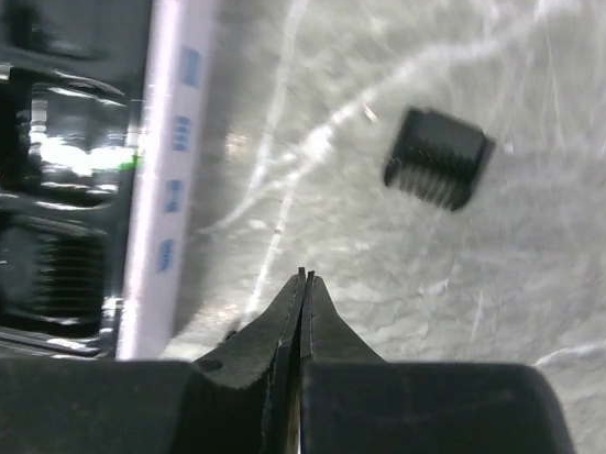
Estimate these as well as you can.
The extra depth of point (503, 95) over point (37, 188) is 3 centimeters.
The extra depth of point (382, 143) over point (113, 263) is 4 centimeters.
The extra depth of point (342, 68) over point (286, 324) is 13 centimeters.
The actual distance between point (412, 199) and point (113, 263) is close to 15 centimeters.
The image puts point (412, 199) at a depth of 23 centimeters.
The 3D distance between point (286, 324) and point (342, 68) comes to 17 centimeters.
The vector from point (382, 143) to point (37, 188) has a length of 16 centimeters.
